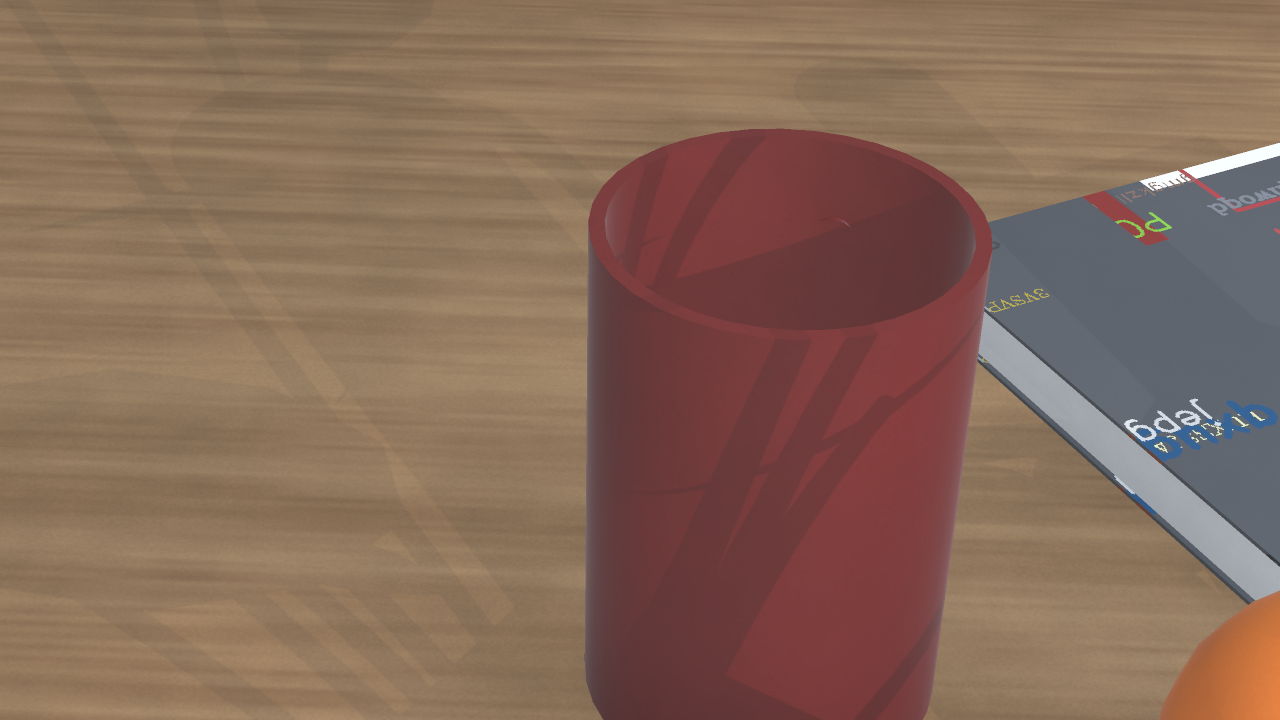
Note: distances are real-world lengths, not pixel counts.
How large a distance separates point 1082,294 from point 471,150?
18.9 cm

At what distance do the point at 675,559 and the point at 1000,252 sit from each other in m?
0.196

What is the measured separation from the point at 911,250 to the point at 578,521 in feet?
0.375

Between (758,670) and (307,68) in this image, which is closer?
(758,670)

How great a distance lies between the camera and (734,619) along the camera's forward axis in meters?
0.394

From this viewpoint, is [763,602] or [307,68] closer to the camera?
[763,602]

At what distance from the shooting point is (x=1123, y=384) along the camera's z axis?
0.507 meters

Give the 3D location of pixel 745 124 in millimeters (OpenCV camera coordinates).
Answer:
(32, -71, 642)

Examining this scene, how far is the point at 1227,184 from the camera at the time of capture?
23.06 inches

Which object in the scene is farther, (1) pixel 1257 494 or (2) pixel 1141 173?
(2) pixel 1141 173

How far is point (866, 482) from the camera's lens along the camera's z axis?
37.7 centimetres

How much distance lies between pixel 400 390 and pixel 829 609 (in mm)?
168

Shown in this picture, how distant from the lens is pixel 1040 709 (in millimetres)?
439

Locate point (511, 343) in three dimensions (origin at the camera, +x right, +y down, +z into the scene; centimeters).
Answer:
(-3.3, -0.4, 54.4)

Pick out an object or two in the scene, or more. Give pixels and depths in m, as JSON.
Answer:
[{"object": "mug", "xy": [772, 439], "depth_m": 0.369}]

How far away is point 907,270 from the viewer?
41.7cm

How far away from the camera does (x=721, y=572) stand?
1.274 feet

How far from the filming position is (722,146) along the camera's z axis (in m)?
0.413
